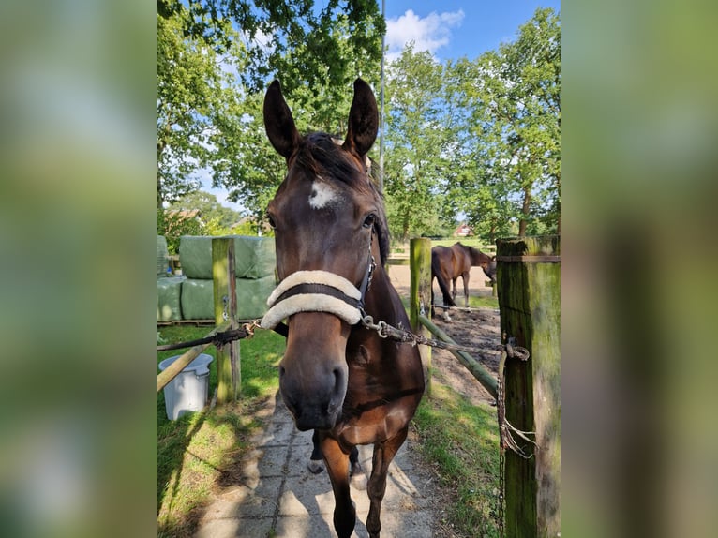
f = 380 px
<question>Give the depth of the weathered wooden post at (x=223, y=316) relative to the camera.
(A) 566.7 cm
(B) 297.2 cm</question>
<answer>(B) 297.2 cm</answer>
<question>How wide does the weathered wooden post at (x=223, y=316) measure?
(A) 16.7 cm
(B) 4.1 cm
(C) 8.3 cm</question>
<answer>(A) 16.7 cm</answer>
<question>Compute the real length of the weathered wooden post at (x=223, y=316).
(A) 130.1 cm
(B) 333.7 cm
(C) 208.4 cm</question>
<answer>(A) 130.1 cm</answer>
